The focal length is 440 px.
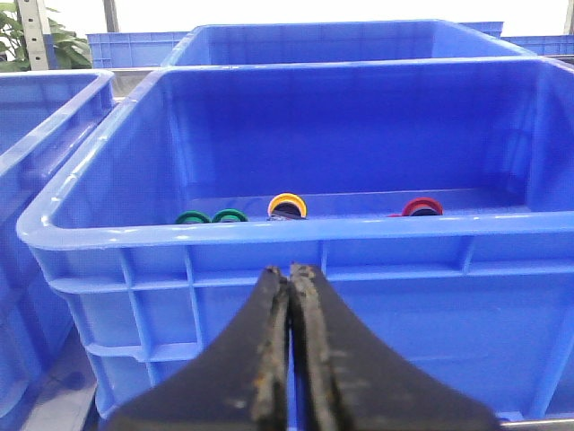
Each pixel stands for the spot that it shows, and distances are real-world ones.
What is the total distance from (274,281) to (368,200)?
0.44m

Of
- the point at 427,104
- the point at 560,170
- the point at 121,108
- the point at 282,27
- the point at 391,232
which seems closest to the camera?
the point at 391,232

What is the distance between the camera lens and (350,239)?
0.666 feet

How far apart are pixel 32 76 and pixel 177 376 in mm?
492

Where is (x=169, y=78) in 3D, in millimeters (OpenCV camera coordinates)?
(-123, -122, 461)

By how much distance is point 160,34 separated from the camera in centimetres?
143.4

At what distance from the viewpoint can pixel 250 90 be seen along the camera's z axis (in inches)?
18.83

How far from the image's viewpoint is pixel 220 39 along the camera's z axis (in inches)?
30.20

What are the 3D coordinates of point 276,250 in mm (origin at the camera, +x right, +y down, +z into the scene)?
(-5, 25, 202)

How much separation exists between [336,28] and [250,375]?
2.535 feet

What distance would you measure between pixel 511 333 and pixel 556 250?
0.208 feet

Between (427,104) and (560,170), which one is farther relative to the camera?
(427,104)

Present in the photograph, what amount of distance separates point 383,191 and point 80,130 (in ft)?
1.14

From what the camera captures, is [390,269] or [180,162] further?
[180,162]

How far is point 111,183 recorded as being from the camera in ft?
0.98

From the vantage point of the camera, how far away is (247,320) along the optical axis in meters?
0.09

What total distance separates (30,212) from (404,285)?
188 mm

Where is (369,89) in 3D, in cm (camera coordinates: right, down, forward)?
(9.0, -11.6, 48.4)

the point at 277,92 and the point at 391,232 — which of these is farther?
the point at 277,92

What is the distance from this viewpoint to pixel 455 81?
0.48 m

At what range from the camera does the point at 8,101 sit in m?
0.47

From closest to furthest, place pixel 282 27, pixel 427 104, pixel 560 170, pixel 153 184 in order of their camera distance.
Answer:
pixel 153 184, pixel 560 170, pixel 427 104, pixel 282 27

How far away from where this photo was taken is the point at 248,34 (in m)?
0.77
